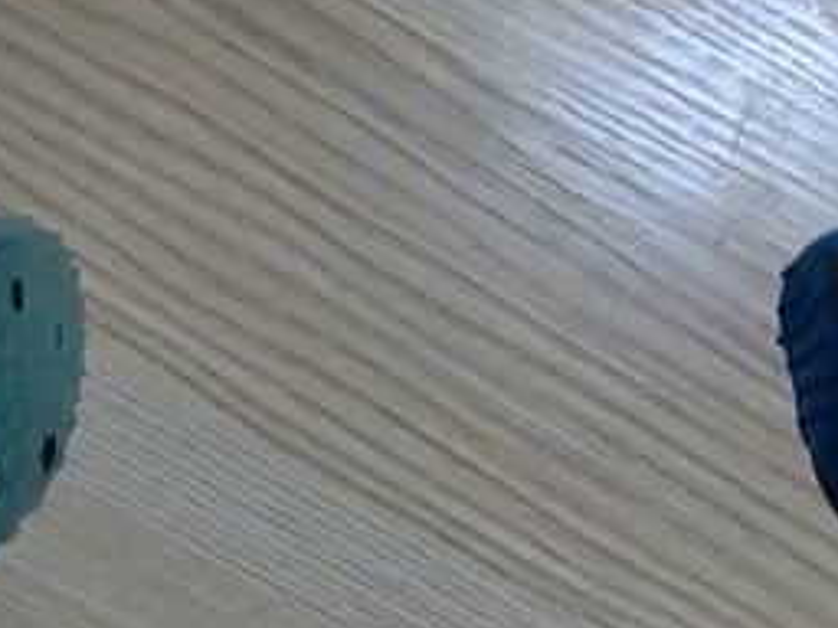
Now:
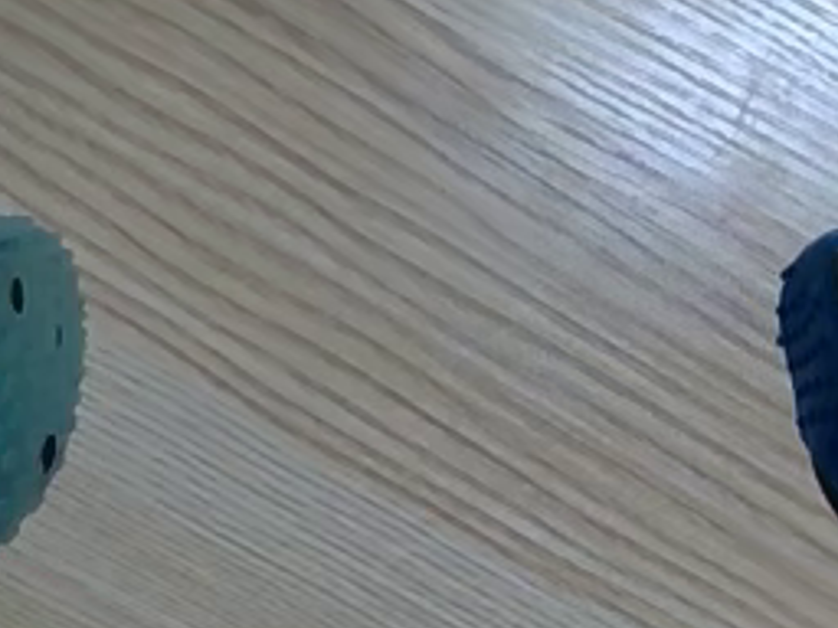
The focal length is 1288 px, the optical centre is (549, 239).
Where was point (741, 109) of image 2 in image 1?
[736, 131]
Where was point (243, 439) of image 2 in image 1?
[241, 459]
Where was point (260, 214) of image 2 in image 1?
[258, 234]
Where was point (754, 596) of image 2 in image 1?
[749, 617]
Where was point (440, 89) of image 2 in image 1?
[438, 112]
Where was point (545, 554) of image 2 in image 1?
[540, 574]
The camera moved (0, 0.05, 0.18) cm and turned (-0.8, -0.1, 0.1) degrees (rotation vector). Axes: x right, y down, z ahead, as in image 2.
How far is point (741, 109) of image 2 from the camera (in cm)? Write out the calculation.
In image 1: (736, 131)
Lens distortion: small
With the camera's turn undone = (736, 131) rotated by (0.8, 0.1, -0.1) degrees = (738, 113)
Shift in y = 113 − 109 = 4 px, too small to triangulate
Depth ≈ 26.1 cm
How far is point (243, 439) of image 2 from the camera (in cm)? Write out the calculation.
In image 1: (241, 459)
Lens distortion: small
With the camera's turn undone = (241, 459) rotated by (0.8, 0.1, -0.1) degrees = (244, 441)
Shift in y = 441 − 439 = 2 px, too small to triangulate
Depth ≈ 23.5 cm
